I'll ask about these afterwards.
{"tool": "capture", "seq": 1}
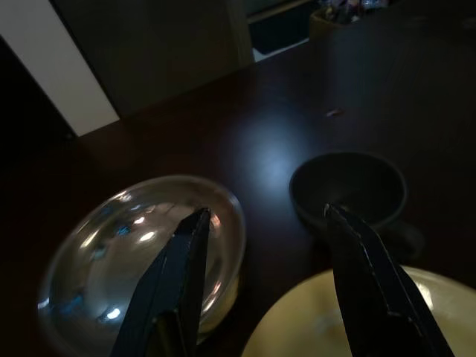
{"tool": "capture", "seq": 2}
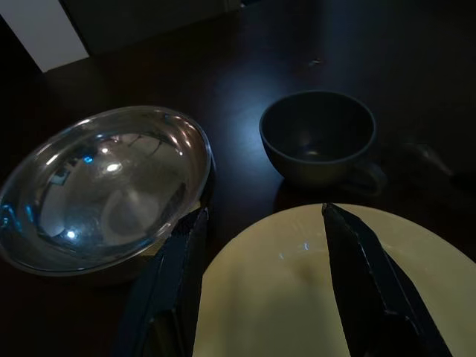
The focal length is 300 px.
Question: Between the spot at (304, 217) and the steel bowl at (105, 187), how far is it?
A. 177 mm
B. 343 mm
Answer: A

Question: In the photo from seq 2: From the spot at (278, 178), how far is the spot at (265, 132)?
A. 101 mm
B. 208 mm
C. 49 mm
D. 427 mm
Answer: C

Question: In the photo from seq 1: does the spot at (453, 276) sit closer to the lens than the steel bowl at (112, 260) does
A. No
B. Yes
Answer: B

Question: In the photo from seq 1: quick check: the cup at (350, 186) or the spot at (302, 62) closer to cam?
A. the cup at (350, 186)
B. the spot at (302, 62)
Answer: A

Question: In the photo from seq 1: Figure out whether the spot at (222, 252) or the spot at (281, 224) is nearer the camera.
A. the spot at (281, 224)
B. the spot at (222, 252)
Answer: B

